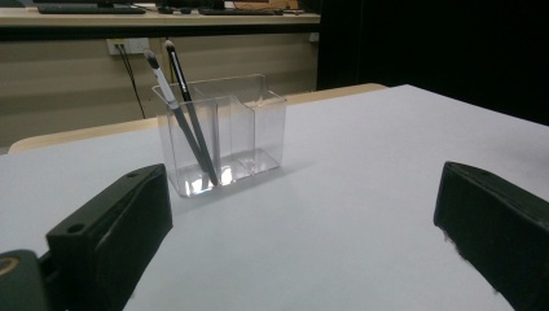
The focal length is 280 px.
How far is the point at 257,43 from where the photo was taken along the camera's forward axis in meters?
1.652

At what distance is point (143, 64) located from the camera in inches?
52.65

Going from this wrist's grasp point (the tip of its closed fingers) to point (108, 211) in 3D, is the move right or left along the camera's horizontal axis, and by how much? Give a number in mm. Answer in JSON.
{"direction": "left", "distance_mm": 47}

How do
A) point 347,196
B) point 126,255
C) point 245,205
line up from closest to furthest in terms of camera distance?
point 126,255
point 245,205
point 347,196

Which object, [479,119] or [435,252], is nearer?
[435,252]

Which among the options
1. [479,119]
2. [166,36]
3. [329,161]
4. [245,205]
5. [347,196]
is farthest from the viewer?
[166,36]

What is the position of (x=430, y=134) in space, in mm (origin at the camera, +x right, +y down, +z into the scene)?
(254, -35, 457)

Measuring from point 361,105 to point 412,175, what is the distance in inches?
9.74

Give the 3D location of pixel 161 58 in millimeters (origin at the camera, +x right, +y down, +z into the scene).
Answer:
(-563, -478, 1382)

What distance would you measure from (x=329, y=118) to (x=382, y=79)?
109.2 cm

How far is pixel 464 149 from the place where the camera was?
41.3cm

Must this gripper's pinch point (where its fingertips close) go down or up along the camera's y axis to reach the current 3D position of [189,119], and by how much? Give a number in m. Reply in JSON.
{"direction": "up", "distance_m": 0.039}

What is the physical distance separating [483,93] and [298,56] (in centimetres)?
113.0

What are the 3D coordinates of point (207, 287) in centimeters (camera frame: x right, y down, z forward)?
(-4.9, 9.5, 20.3)

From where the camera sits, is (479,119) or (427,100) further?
(427,100)

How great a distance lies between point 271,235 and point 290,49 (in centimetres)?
172.7

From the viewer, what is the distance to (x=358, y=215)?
0.909ft

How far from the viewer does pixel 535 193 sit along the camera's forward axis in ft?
1.057

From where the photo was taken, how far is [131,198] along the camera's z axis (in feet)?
0.231

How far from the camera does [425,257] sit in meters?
0.236

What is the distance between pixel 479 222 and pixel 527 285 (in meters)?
0.017

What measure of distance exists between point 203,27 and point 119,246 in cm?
115.0

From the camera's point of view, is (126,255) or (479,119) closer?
(126,255)

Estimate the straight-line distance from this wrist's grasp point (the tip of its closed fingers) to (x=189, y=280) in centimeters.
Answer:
14.6

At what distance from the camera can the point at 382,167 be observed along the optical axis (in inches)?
14.11

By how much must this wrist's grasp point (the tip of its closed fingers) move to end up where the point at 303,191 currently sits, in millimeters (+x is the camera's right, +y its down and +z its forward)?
(22, 31, 196)

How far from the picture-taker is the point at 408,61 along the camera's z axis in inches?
49.83
